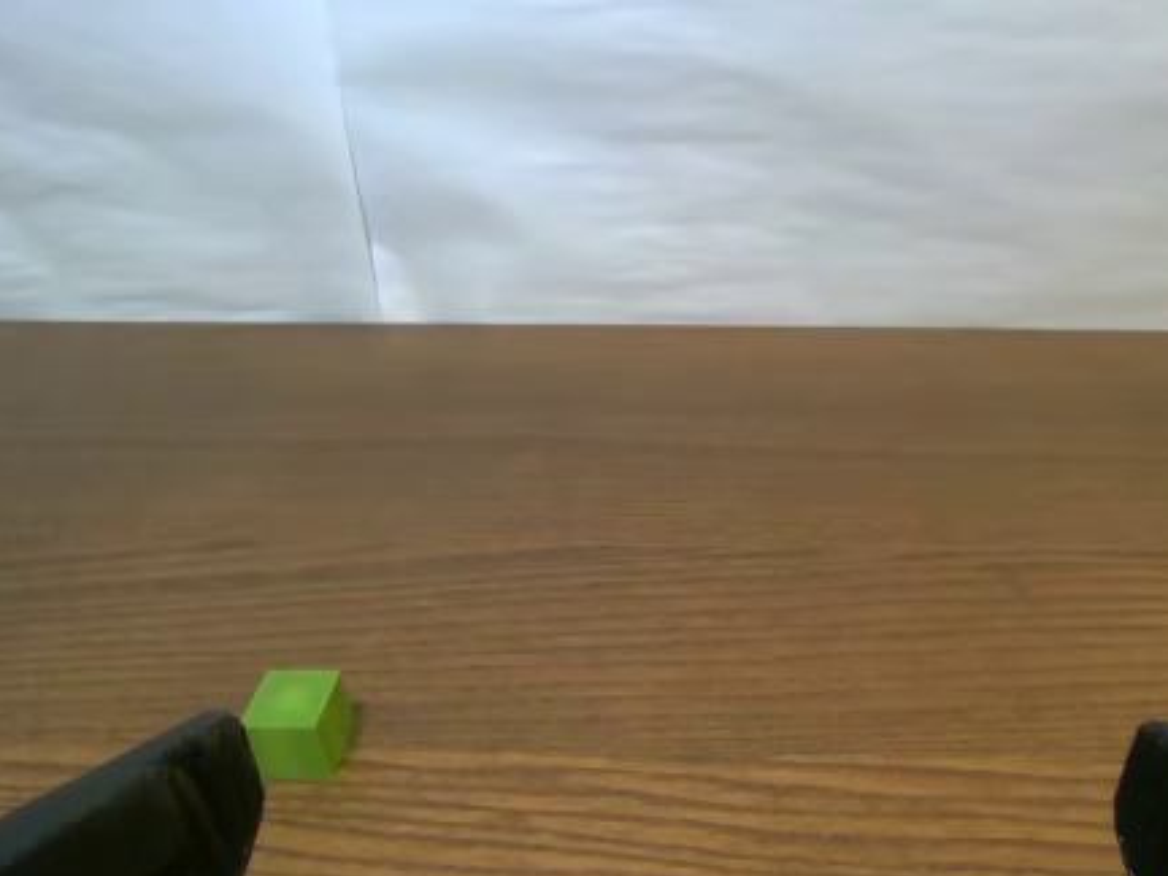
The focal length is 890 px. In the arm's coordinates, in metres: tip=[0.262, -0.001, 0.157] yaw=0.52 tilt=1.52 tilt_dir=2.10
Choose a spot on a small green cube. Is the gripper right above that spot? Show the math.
Small green cube: at (298, 717)
Where the gripper would land: below the picture
Error right in the picture ≈ -0.129 m
Error up in the picture ≈ 0.137 m
Picture right, in the arm's axes = (cos(yaw), sin(yaw)) = (cos(0.52), sin(0.52)) = (0.868, 0.497)
Picture up, in the arm's axes = (-sin(yaw), cos(yaw)) = (-0.497, 0.868)
Move = error right · picture right + error up · picture up = -0.129 · (0.868, 0.497) + 0.137 · (-0.497, 0.868) = (-0.180, 0.055) m
Goal = tip + move = (0.262, -0.001) + (-0.180, 0.055) = (0.082, 0.054) m
Length of the move = √((-0.180)² + 0.055²) = 0.188 m
Lined up (within 0.02 m)? 0.188 ≥ 0.02, so no
